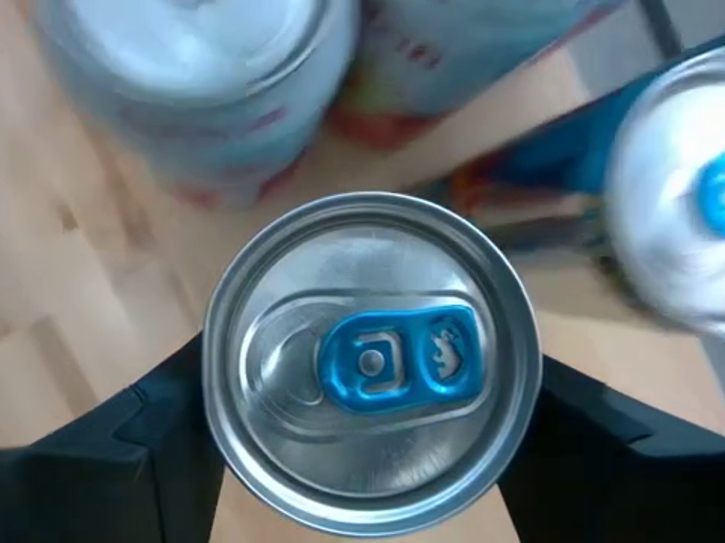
Give me the range from the camera to the surface at (328, 462). Give it in centimetres.
=> Its depth is about 7.5 centimetres.
Give me the range from the camera to the surface at (15, 186). Give it in centimetres.
=> Its depth is about 31.4 centimetres.
Give me the range from the camera to the surface at (197, 154). Give it in centimetres.
=> Its depth is about 10.7 centimetres.
Give me the range from the camera to the surface at (5, 30). Give it in centimetres.
=> Its depth is about 31.2 centimetres.
Give me the range from the camera to the surface at (358, 436). Give it in centimetres.
=> Its depth is about 7.6 centimetres.
Give me the range from the camera to the surface at (411, 101). Give it in centimetres.
=> Its depth is about 15.2 centimetres.
I'd like the distance from the camera to the surface at (447, 239). Give it in centimetres.
=> It's about 8.2 centimetres away.
What's the as-the-crow-flies distance from the surface at (358, 436) to the surface at (411, 101) in centimetres?
=> Around 11.0 centimetres, point to point.
